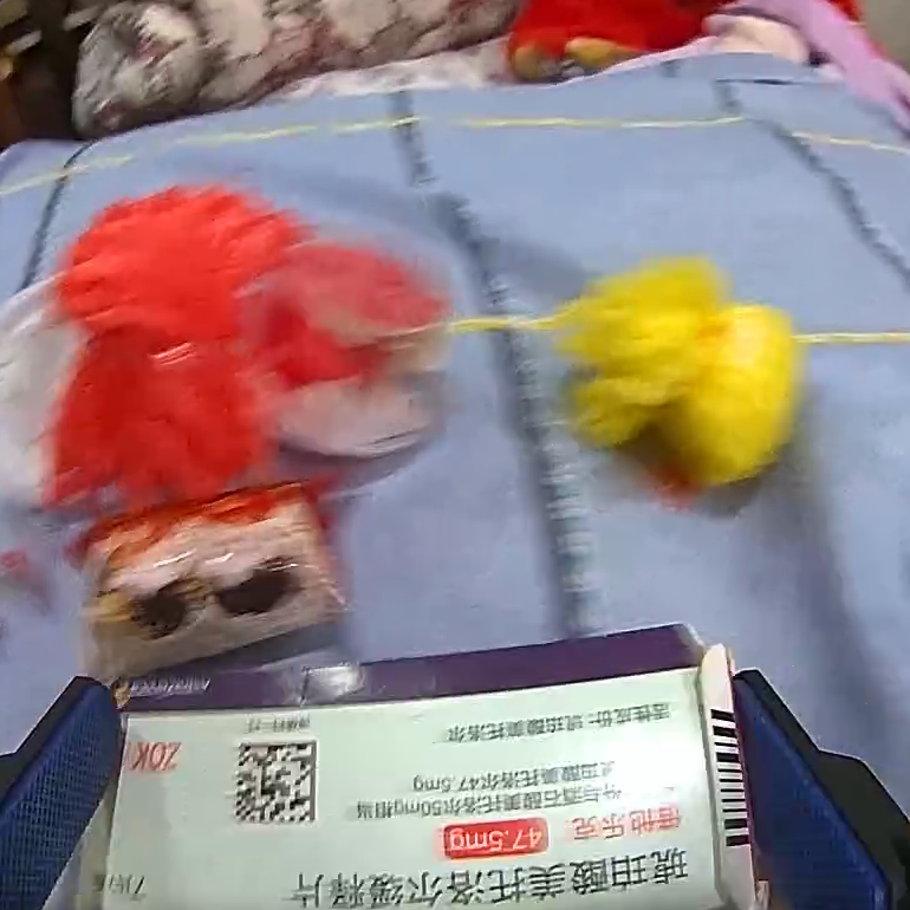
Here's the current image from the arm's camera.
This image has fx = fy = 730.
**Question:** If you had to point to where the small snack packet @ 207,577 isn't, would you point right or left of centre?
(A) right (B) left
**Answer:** A

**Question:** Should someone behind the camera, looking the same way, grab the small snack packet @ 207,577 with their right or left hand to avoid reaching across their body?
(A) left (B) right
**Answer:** A

